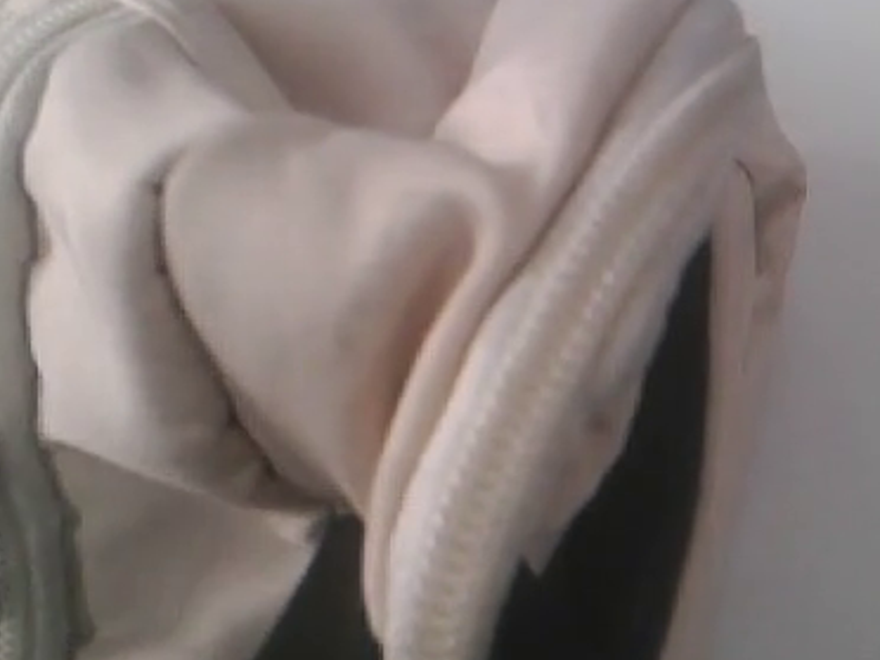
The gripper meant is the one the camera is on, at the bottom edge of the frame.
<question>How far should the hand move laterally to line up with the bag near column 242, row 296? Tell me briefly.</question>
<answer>That's 1.6 centimeters left.</answer>
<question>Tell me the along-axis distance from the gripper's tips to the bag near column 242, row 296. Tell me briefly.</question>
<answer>2.0 centimeters.</answer>
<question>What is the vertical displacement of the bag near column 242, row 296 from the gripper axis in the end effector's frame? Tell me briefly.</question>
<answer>That's 3.1 centimeters up, gripper frame.</answer>
